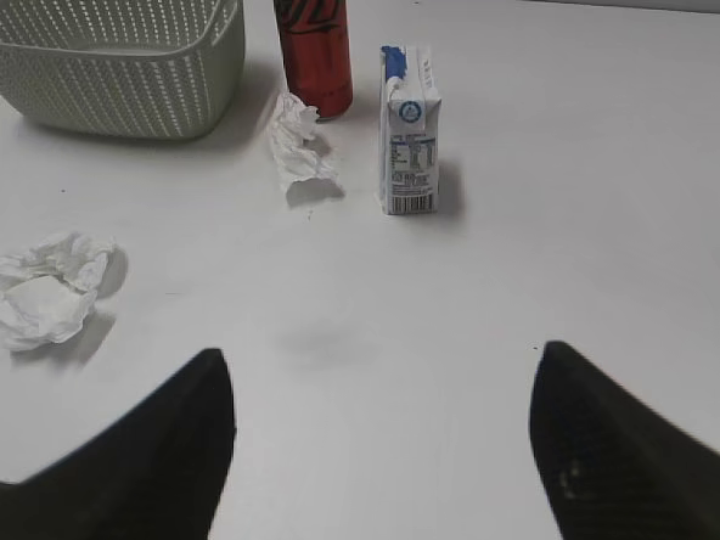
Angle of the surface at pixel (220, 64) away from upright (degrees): 14
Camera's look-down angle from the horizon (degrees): 52
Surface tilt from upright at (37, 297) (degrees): 79
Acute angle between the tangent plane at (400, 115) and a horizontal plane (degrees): 77
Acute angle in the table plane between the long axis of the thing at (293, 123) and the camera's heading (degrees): 10
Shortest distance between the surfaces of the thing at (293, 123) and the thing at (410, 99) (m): 0.036
